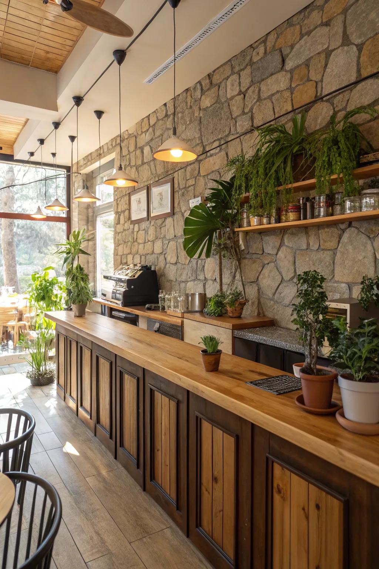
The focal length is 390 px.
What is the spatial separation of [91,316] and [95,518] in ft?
6.95

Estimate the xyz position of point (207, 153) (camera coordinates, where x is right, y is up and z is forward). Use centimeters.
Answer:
(19, 142, 427)

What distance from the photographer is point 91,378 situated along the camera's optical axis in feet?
10.8

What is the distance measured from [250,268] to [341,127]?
1469 mm

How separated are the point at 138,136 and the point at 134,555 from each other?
16.5 ft

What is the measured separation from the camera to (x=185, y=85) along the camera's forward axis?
447 cm

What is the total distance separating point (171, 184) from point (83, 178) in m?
3.34

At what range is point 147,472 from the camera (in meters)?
2.48

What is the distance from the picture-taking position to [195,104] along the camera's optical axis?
14.6 feet

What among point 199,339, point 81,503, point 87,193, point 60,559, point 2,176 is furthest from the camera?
point 2,176

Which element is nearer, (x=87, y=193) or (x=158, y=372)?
(x=158, y=372)

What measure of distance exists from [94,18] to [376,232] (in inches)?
84.6

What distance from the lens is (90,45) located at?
3.80 meters

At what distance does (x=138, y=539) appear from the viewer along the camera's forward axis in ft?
7.07

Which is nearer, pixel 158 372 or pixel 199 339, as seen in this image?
pixel 158 372

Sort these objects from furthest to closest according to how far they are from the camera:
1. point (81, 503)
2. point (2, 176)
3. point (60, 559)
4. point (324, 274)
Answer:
point (2, 176) > point (324, 274) > point (81, 503) > point (60, 559)

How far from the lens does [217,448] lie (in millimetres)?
1795

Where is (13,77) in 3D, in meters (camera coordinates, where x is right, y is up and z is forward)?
(-2.08, 2.46, 4.66)

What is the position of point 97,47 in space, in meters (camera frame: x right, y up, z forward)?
(-0.86, 2.20, 3.64)

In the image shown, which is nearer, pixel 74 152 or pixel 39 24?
pixel 39 24

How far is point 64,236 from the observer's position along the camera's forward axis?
7.56m

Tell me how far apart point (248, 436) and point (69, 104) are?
4.75 m

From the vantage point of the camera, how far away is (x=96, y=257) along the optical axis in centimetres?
749
